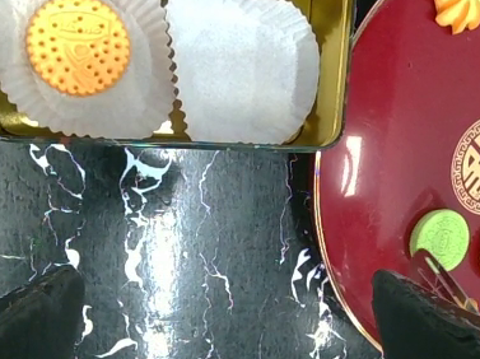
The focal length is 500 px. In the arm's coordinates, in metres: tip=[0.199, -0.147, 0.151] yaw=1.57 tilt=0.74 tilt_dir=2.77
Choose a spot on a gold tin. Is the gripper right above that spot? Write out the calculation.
Gold tin: pixel (326, 0)
Where the gripper would land: (151, 203)
Gap right in the picture ≈ 0.092 m
Gap up in the picture ≈ 0.112 m
Picture right, in the arm's axes = (cos(yaw), sin(yaw)) = (cos(1.57), sin(1.57)) = (0.001, 1.000)
Picture up, in the arm's axes = (-sin(yaw), cos(yaw)) = (-1.000, 0.001)
Move = gap right × picture right + gap up × picture up = 0.092 × (0.001, 1.000) + 0.112 × (-1.000, 0.001) = (-0.112, 0.092) m
Goal = tip + move = (0.199, -0.147) + (-0.112, 0.092) = (0.087, -0.055) m
Distance to move = √((-0.112)² + 0.092²) = 0.145 m
Lined up (within 0.02 m)? 0.145 ≥ 0.02, so no
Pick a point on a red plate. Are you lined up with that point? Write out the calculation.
Red plate: pixel (444, 107)
Where the gripper would land: (151, 203)
Gap right in the picture ≈ 0.194 m
Gap up in the picture ≈ 0.059 m
Picture right, in the arm's axes = (cos(yaw), sin(yaw)) = (cos(1.57), sin(1.57)) = (0.001, 1.000)
Picture up, in the arm's axes = (-sin(yaw), cos(yaw)) = (-1.000, 0.001)
Move = gap right × picture right + gap up × picture up = 0.194 × (0.001, 1.000) + 0.059 × (-1.000, 0.001) = (-0.059, 0.194) m
Goal = tip + move = (0.199, -0.147) + (-0.059, 0.194) = (0.140, 0.047) m
Distance to move = √((-0.059)² + 0.194²) = 0.203 m
Lined up (within 0.02 m)? 0.203 ≥ 0.02, so no
